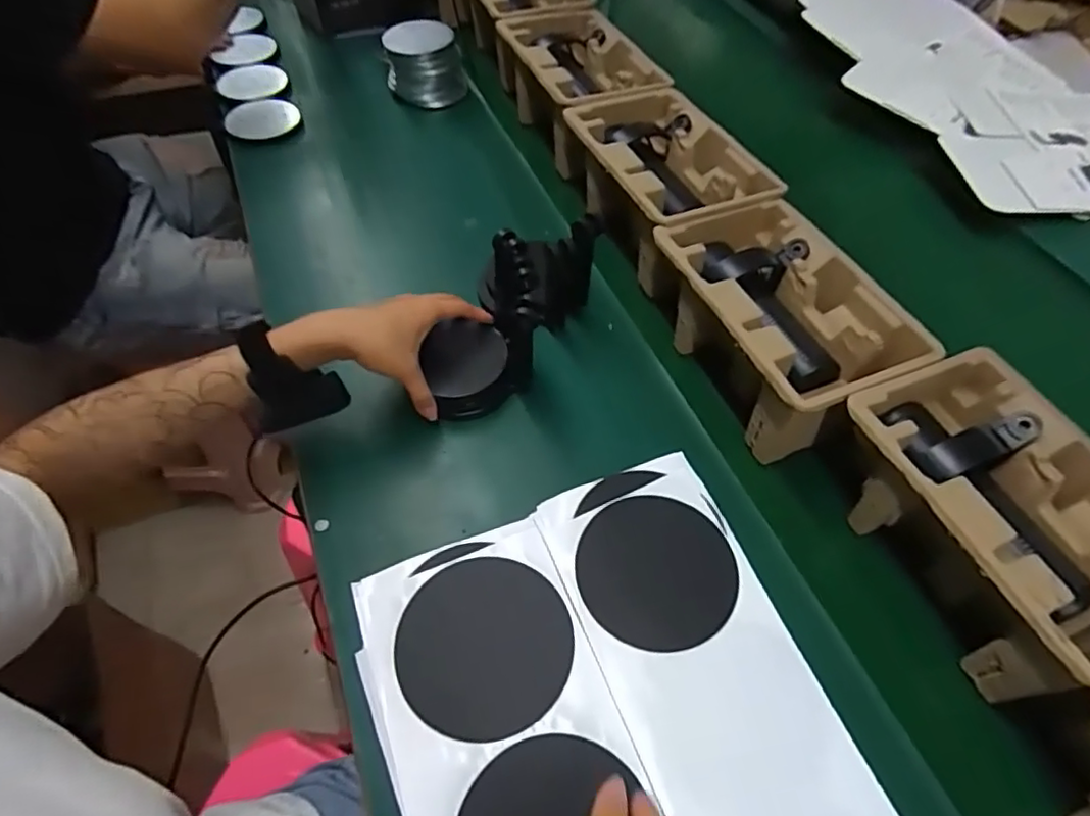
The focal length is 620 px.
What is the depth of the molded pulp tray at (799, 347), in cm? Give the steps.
Endpoints: (656, 227), (813, 444)
True size ≈ 24.7 cm
Apparent size = √((813 − 656)² + (444 − 227)²) = 268 px
Depth = focal length × true size / apparent size = 620 × 24.7 / 268 = 57.1 cm
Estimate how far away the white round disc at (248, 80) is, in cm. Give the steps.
Endpoints: (215, 88), (288, 77)
True size ≈ 10.6 cm
Apparent size = √((288 − 215)² + (88 − 77)²) = 74 px
Depth = focal length × true size / apparent size = 620 × 10.6 / 74 = 88.8 cm
